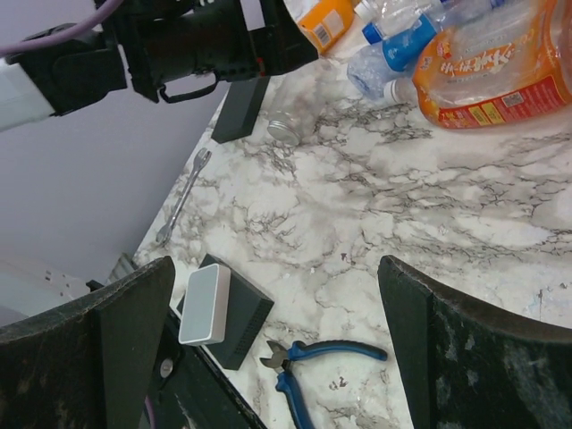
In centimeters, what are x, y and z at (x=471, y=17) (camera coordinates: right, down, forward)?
(21.0, -23.0, 39.9)

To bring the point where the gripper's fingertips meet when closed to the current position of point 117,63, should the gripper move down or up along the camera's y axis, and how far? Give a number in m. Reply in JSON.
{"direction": "up", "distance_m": 0.158}

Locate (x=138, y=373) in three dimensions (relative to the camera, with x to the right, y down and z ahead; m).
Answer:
(-0.049, 0.051, 0.114)

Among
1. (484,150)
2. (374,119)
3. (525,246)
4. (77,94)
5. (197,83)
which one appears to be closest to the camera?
(525,246)

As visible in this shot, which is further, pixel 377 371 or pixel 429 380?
pixel 377 371

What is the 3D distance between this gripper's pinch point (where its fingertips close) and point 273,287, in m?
0.325

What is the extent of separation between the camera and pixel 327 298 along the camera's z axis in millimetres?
402

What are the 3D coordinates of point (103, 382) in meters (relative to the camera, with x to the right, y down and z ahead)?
(-0.050, 0.044, 0.093)

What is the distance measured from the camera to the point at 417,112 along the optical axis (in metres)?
0.427

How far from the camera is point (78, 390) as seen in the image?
0.268ft

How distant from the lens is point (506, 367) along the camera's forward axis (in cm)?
6.0

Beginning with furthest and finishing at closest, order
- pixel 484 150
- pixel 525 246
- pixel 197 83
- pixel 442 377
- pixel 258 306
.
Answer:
pixel 197 83, pixel 258 306, pixel 484 150, pixel 525 246, pixel 442 377

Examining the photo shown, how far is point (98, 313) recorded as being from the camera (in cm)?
9.1

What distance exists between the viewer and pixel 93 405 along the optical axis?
0.088 meters

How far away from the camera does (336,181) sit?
1.537 ft

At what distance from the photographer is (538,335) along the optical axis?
6.1 cm

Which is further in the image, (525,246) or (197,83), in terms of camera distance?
(197,83)

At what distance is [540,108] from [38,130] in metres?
0.778

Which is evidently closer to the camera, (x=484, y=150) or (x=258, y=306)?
(x=484, y=150)

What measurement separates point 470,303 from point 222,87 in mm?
854

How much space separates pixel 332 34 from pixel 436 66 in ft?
0.868

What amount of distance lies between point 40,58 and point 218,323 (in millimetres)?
335

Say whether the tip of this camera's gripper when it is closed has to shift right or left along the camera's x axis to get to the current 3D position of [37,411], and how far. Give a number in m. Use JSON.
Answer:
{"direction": "left", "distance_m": 0.045}

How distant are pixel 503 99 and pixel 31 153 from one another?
2.499 ft

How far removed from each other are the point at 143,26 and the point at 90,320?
0.319m

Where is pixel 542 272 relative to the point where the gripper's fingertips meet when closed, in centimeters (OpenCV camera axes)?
(21.0, 2.5, 13.0)

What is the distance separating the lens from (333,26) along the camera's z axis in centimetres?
57.1
